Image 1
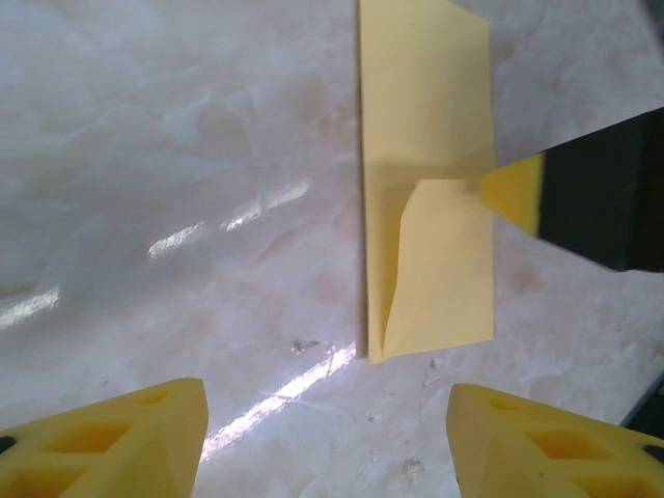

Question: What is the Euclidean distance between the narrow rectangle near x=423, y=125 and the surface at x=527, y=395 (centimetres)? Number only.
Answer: 18

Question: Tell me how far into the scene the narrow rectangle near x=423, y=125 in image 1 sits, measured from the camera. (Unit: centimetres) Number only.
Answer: 22

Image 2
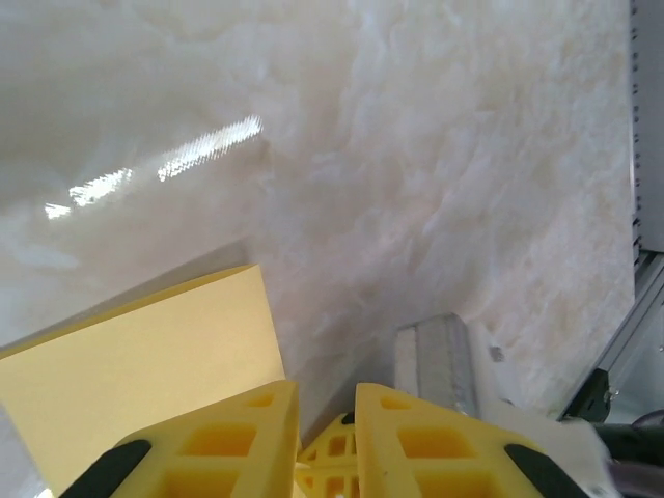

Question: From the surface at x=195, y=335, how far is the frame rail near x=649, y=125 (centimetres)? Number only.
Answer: 55

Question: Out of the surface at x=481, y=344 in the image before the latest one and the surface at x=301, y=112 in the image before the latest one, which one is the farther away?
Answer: surface at x=481, y=344 in the image before the latest one

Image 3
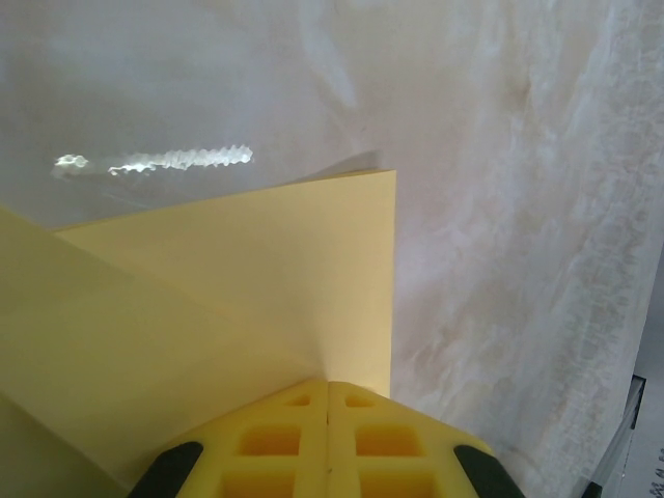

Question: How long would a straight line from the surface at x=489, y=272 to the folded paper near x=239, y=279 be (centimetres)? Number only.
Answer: 10

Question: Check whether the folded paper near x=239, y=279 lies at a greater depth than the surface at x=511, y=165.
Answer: Nope.

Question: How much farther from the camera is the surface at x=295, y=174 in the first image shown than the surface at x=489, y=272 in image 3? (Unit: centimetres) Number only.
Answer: 4

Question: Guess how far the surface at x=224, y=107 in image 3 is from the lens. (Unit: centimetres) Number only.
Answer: 6

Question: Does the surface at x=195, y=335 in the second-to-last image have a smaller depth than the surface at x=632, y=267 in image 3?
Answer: Yep.

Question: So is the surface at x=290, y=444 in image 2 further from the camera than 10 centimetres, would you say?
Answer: Nope.

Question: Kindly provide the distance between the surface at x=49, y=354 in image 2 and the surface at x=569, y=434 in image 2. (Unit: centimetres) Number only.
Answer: 19

